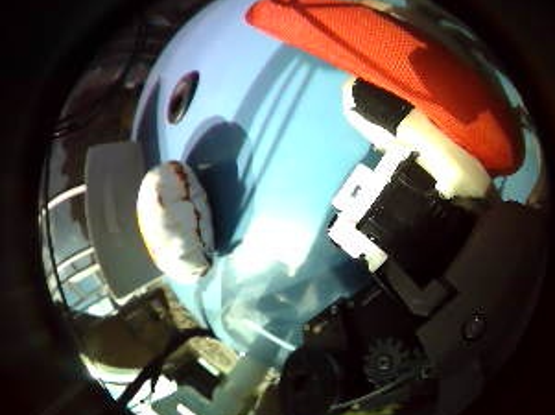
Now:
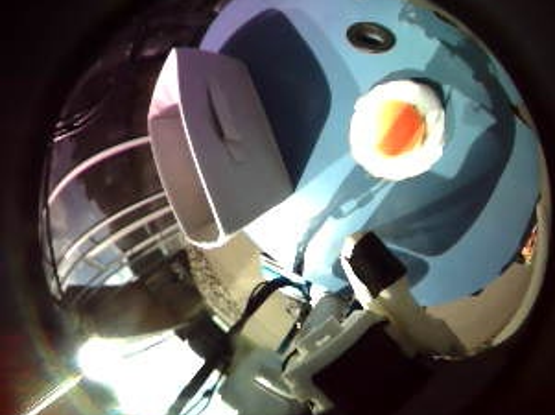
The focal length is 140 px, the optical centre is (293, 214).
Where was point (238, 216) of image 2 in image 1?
[123, 289]
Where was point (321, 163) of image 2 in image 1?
hidden
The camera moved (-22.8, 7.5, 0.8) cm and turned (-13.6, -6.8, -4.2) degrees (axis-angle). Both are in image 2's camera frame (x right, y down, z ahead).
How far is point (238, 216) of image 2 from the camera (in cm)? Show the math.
In image 1: (123, 289)
Lens distortion: too large to triangulate
Estimated depth ~ 16.7 cm
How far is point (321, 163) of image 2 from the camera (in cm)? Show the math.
In image 1: hidden, so can't triangulate
Estimated depth ~ 22.0 cm
